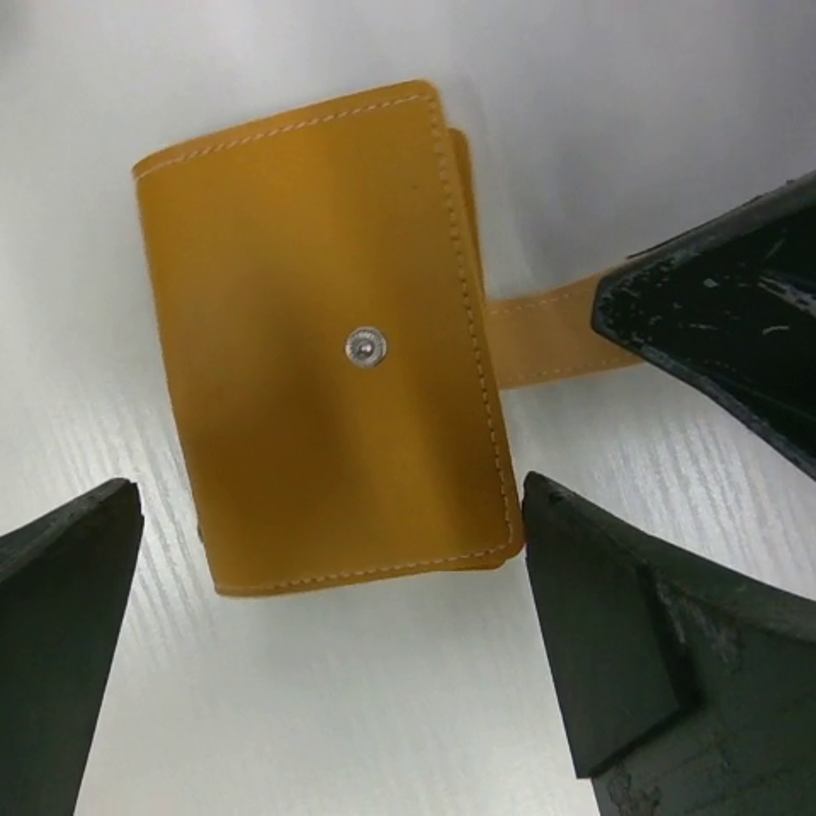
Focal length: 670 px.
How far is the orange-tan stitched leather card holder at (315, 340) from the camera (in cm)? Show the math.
Actual size ≈ 10.4 cm
Edge pixels: (353, 94), (441, 569)
Size in the image = √((441 - 353)² + (569 - 94)²) = 483 px
Depth = focal length × actual size / size in the image = 670 × 10.4 / 483 = 14.4 cm
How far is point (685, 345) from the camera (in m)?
0.120
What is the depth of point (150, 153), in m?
0.164
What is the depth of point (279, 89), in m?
0.157
